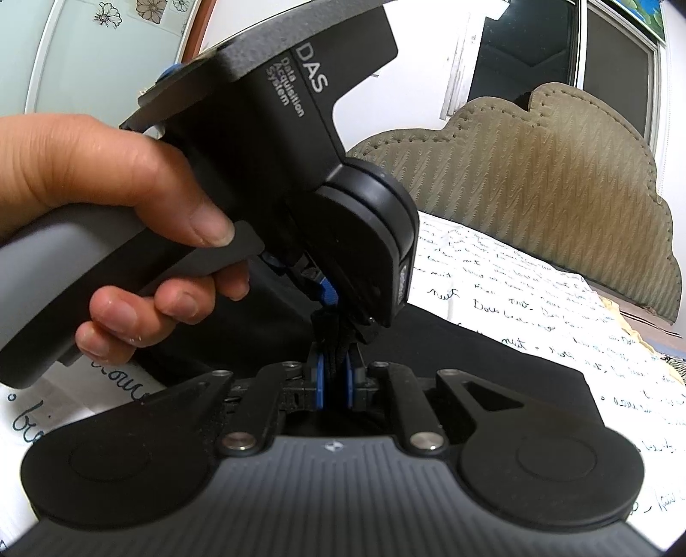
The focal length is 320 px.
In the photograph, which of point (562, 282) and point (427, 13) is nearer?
point (562, 282)

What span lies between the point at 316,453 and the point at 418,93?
127.0 cm

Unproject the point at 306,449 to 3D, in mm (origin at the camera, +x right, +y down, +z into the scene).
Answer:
(-6, 33, 55)

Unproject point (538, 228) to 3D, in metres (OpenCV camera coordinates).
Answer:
(0.798, -0.193, 1.079)

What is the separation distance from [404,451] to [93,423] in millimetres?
69

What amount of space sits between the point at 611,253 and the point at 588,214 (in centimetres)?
23.7

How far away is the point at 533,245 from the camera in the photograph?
43.63 inches

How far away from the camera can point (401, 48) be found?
0.991 metres

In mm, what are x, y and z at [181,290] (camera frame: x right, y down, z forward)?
(-54, 5, 100)

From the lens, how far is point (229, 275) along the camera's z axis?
0.121 metres

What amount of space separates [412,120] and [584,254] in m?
0.922

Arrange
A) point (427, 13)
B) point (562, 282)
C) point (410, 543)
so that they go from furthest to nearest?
point (427, 13) → point (562, 282) → point (410, 543)

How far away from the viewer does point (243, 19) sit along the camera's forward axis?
102.1 cm

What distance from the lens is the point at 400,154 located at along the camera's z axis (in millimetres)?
1092

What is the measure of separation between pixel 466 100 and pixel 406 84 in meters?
0.242

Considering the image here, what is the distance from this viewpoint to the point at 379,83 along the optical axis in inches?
41.57

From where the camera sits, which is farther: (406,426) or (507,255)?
(507,255)

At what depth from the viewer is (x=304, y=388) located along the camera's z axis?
0.091 meters

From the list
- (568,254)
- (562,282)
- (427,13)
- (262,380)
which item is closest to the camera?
(262,380)

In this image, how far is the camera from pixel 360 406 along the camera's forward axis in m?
0.093

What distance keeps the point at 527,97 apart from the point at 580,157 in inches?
12.70

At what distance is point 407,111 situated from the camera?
107.3 centimetres

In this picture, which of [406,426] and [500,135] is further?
[500,135]
